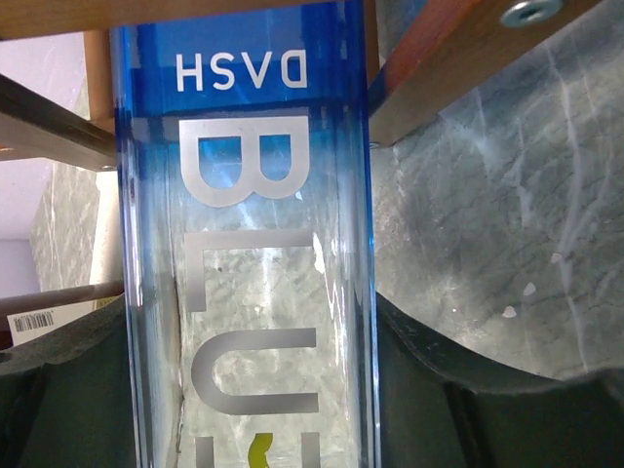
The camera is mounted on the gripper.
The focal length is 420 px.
<question>Looking at this photo, what's the depth of the wine bottle at pixel column 245, row 195 in inches?</question>
<answer>The depth is 3.9 inches.</answer>
<question>What's the camera's distance to point column 554, row 191 in inches?</question>
<answer>That's 5.4 inches.</answer>
<question>Where along the depth axis is point column 264, row 304, counting from the camera in inches?</question>
<answer>Roughly 3.8 inches.</answer>
<question>Give me the direct distance from point column 347, row 95 to the wine bottle at pixel column 245, row 195. Report lengths in inches.</question>
<answer>Close to 1.4 inches.</answer>
<question>I need to know: is point column 347, row 95 over 1.7 inches from the camera?</question>
<answer>yep</answer>
<question>For this image, determine the depth of point column 314, row 158. Report lengths in inches.</question>
<answer>Somewhere near 4.0 inches.</answer>
<question>I'm checking: point column 138, row 152 further than 9.4 inches from the camera?</question>
<answer>nope</answer>
